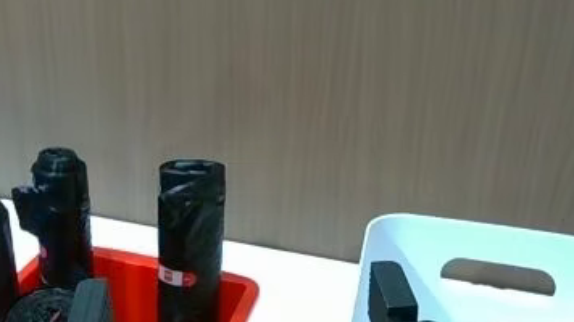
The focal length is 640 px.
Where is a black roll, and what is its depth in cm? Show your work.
Pixel: (191, 202)
Endpoints: (158, 276), (220, 276)
Span in the image = 220 - 158 = 62 px
Actual span ≈ 4.2 cm
Distance = focal length * actual span / span in the image = 640 * 4.2 / 62 = 43.4 cm
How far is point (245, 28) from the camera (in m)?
0.575
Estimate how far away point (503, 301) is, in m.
0.460
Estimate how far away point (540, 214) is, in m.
0.538
